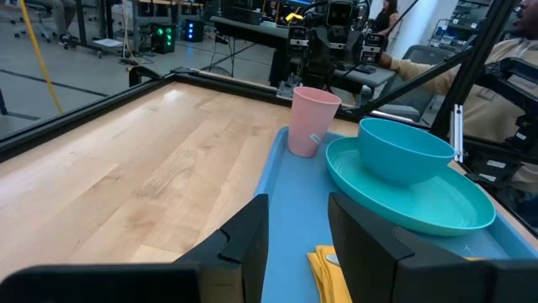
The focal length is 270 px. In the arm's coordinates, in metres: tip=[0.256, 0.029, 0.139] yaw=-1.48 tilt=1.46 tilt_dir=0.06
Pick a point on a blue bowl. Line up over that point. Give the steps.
Blue bowl: pixel (406, 155)
Spot straight below the gripper: below the picture
Error right in the picture ≈ 0.196 m
Error up in the picture ≈ 0.250 m
Picture right, in the arm's axes = (cos(yaw), sin(yaw)) = (cos(-1.48), sin(-1.48)) = (0.091, -0.996)
Picture up, in the arm's axes = (-sin(yaw), cos(yaw)) = (0.996, 0.091)
Move = error right × picture right + error up × picture up = 0.196 × (0.091, -0.996) + 0.250 × (0.996, 0.091) = (0.267, -0.172) m
New position = tip + move = (0.256, 0.029) + (0.267, -0.172) = (0.523, -0.143) m
Length of the move = √(0.267² + (-0.172)²) = 0.318 m
Lined up before the move (within 0.02 m)? 0.318 ≥ 0.02, so no
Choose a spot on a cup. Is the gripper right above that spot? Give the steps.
Cup: pixel (314, 104)
Spot straight below the gripper: below the picture
Error right in the picture ≈ 0.068 m
Error up in the picture ≈ 0.330 m
Picture right, in the arm's axes = (cos(yaw), sin(yaw)) = (cos(-1.48), sin(-1.48)) = (0.091, -0.996)
Picture up, in the arm's axes = (-sin(yaw), cos(yaw)) = (0.996, 0.091)
Move = error right × picture right + error up × picture up = 0.068 × (0.091, -0.996) + 0.330 × (0.996, 0.091) = (0.335, -0.038) m
New position = tip + move = (0.256, 0.029) + (0.335, -0.038) = (0.591, -0.009) m
Length of the move = √(0.335² + (-0.038)²) = 0.337 m
Lined up (within 0.02 m)? 0.337 ≥ 0.02, so no
